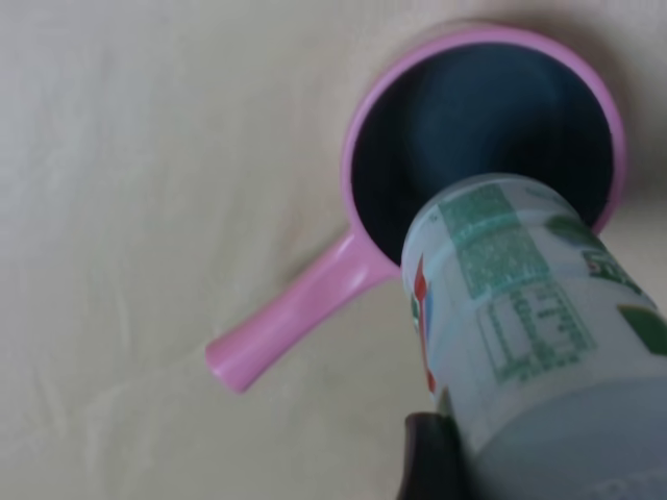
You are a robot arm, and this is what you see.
far object the point at (x=293, y=27) vs the point at (x=186, y=404) = The point at (x=186, y=404).
depth of the point at (x=494, y=163) = 22.9 cm.
lens-to-point at (x=29, y=193) distance = 26.3 cm.
direct distance the point at (x=161, y=107)–the point at (x=494, y=163) = 12.6 cm.
true distance the point at (x=217, y=386) to the point at (x=608, y=171) = 19.5 cm.
the point at (x=608, y=171) distance from viewpoint = 18.5 cm.
measured distance the point at (x=293, y=27) to the point at (x=186, y=404) = 18.0 cm.
